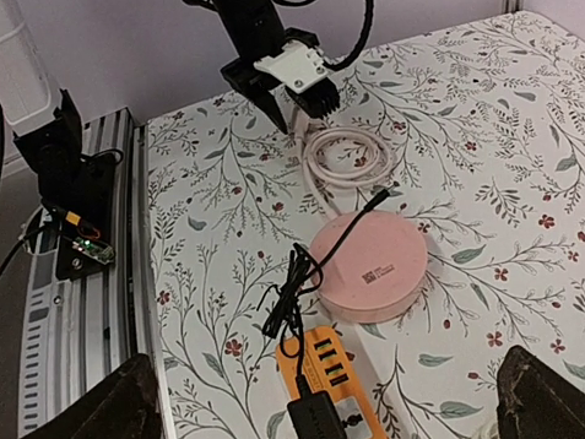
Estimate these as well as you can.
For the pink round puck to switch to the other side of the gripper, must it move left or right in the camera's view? left
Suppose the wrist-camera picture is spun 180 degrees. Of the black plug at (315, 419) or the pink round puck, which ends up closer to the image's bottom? the pink round puck
